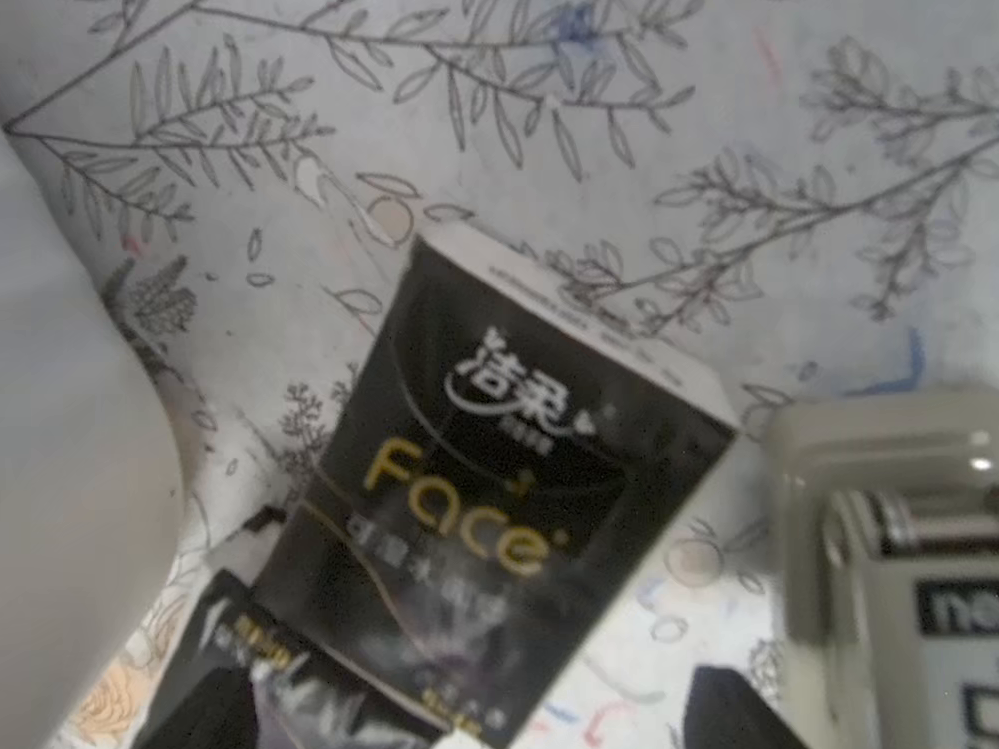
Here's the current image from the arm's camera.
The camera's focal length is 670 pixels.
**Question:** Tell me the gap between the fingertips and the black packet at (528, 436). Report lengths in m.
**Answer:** 0.039 metres.

